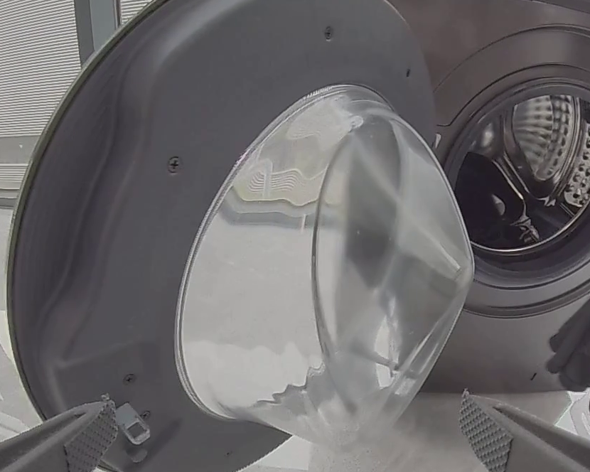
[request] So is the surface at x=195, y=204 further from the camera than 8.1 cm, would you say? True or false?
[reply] True.
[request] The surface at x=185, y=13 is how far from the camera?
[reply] 14.7 cm.
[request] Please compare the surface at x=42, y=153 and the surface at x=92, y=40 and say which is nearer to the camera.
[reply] The surface at x=42, y=153.
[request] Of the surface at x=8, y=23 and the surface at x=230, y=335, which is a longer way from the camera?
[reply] The surface at x=8, y=23.
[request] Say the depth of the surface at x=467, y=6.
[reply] 36.5 cm.
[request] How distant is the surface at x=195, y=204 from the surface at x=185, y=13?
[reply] 9.2 cm.
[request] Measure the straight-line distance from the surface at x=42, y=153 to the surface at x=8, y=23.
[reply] 145.9 cm.
